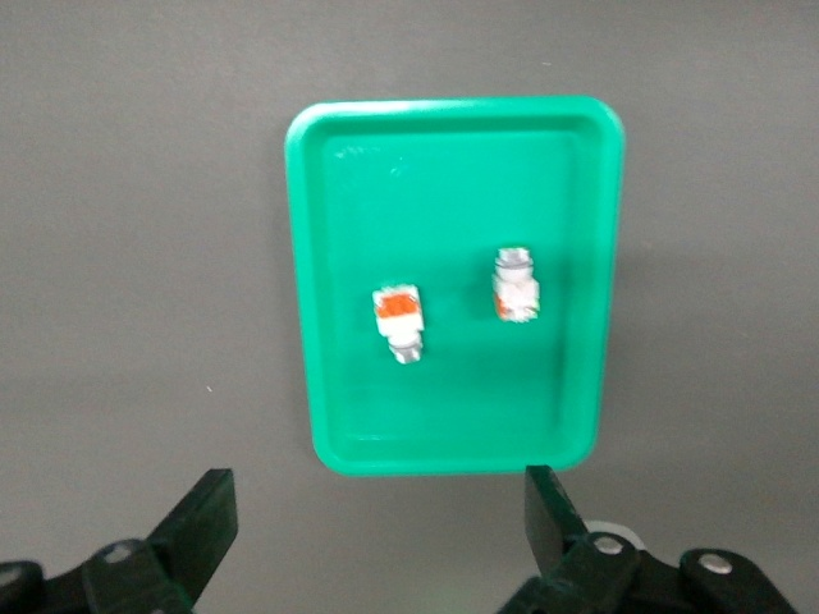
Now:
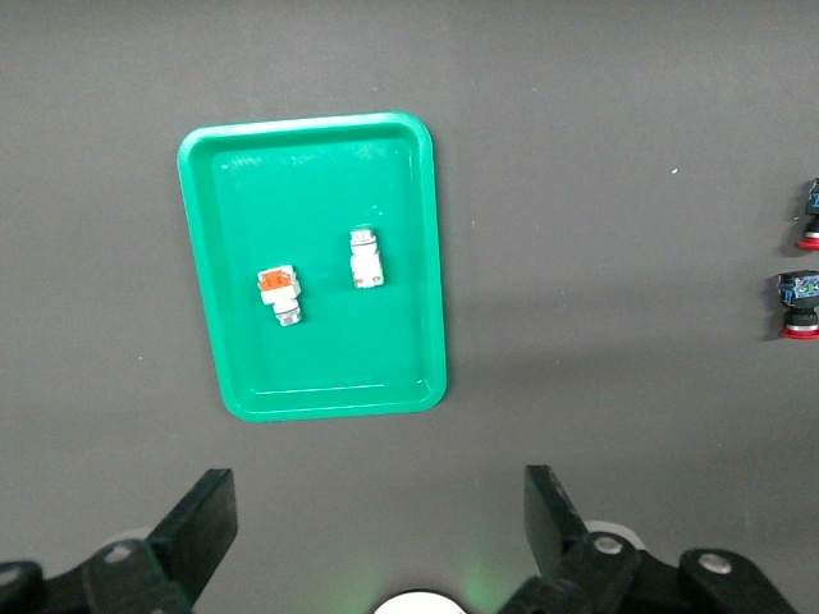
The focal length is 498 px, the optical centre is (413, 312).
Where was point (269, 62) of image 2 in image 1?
[411, 19]
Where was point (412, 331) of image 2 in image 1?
[553, 373]
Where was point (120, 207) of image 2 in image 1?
[198, 201]
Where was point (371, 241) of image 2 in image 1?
[527, 262]
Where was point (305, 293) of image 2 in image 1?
[427, 322]
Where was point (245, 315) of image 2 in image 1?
[347, 345]
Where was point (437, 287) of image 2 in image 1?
[601, 324]
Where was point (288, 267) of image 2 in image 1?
[413, 290]
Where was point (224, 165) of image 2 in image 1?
[339, 154]
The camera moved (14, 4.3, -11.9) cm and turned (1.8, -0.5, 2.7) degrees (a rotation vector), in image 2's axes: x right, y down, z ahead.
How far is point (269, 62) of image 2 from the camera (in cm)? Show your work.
Same point in image 1: (411, 19)
Lens distortion: small
Without the rotation = (411, 19) rotated by (-1.8, 0.5, -2.7) degrees = (402, 40)
Disparity in x = 402 − 269 = 133 px
Pixels from centre = 402 − 413 = -11 px
Depth = (focal length × move right − pixels from centre × move ahead) / disparity = (498 × 14 − (-11) × (-11.9)) / 133 = (6972 − 130.9) / 133 = 6841.1 / 133 = 51.4 cm
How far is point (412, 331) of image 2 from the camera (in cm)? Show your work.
Same point in image 1: (553, 373)
Lens distortion: small
Without the rotation = (553, 373) rotated by (-1.8, 0.5, -2.7) degrees = (561, 382)
Disparity in x = 561 − 412 = 149 px
Pixels from centre = 561 − 413 = 148 px
Depth = (focal length × move right − pixels from centre × move ahead) / disparity = (498 × 14 − 148 × (-11.9)) / 149 = (6972 − (-1761.2)) / 149 = 8733.2 / 149 = 58.6 cm
